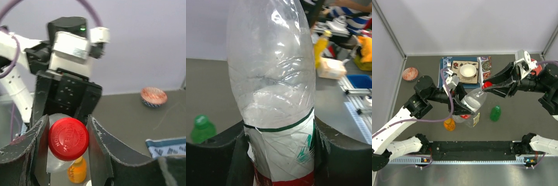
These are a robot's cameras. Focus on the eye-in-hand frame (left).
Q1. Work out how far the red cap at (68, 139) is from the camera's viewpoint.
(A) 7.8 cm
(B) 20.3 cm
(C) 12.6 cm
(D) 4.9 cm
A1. C

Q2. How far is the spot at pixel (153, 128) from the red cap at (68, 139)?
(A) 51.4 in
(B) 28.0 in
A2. B

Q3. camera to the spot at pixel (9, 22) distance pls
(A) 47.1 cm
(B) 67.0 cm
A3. B

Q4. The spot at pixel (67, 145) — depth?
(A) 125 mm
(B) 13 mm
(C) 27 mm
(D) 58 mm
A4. A

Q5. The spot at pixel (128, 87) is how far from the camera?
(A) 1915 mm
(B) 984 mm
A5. B

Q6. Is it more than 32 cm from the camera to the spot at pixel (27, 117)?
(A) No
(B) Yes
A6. B

